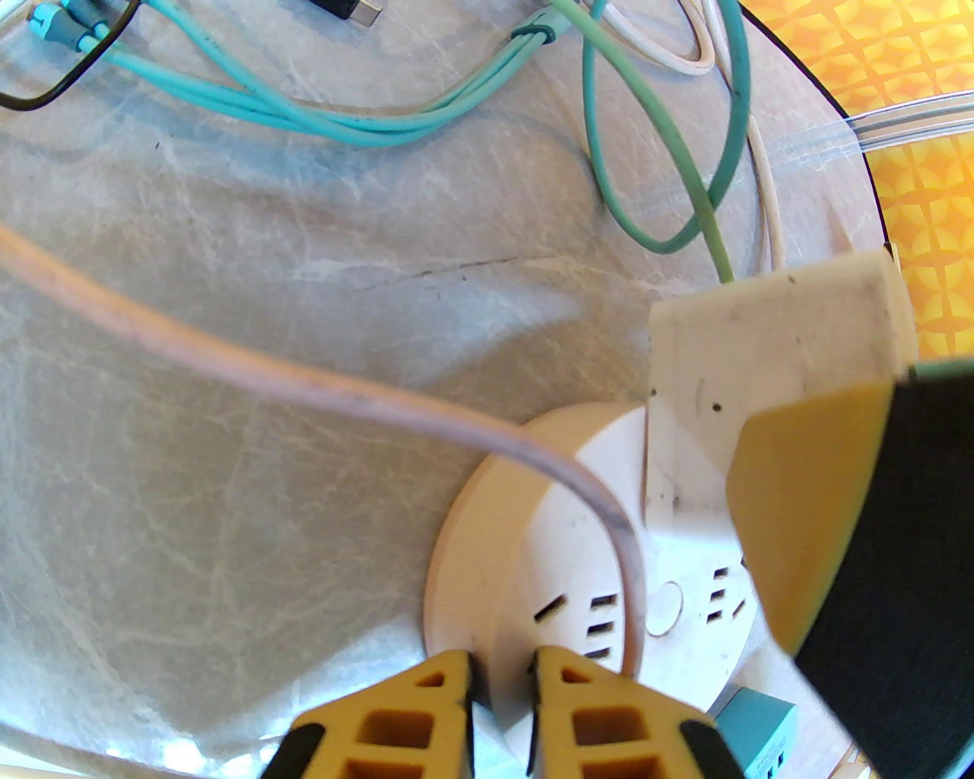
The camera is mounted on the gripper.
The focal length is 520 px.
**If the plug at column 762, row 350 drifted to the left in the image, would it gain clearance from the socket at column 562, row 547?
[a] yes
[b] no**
b

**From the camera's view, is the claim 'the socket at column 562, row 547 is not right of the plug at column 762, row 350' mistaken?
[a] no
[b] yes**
a

